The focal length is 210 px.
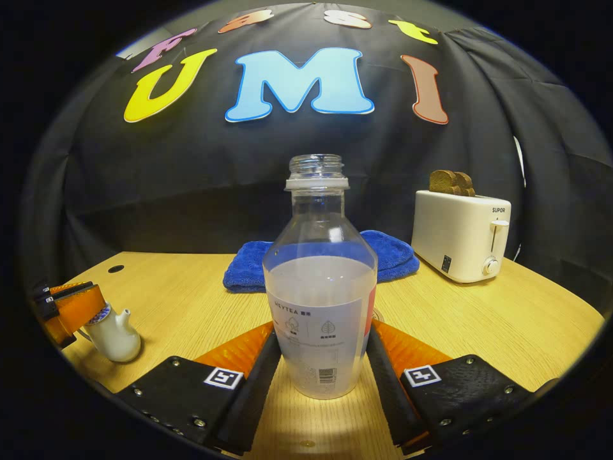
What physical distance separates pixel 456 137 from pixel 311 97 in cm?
44.4

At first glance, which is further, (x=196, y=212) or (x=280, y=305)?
(x=196, y=212)

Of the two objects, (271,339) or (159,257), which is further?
(159,257)

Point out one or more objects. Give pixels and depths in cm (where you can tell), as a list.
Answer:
- clear water bottle [320,300]
- white toaster [463,232]: 24.7 cm

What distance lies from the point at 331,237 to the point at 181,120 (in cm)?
57.8

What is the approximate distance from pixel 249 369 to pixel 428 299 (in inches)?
10.84

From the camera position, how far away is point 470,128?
1.362ft

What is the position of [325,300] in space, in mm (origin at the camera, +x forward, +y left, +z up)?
(85, -8, -36)

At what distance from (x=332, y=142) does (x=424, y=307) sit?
42.2cm

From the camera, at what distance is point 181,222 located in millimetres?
469

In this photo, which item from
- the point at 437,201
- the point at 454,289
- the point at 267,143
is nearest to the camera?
the point at 454,289

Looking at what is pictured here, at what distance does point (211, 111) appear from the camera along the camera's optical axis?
0.392m

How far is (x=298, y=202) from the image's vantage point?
0.334ft

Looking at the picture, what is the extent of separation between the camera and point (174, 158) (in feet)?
1.373

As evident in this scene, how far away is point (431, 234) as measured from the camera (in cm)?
34.9

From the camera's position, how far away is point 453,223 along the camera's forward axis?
27.1 centimetres

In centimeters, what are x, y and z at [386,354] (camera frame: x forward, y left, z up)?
(8.5, -4.3, -7.8)

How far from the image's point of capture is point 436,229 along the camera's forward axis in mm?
330
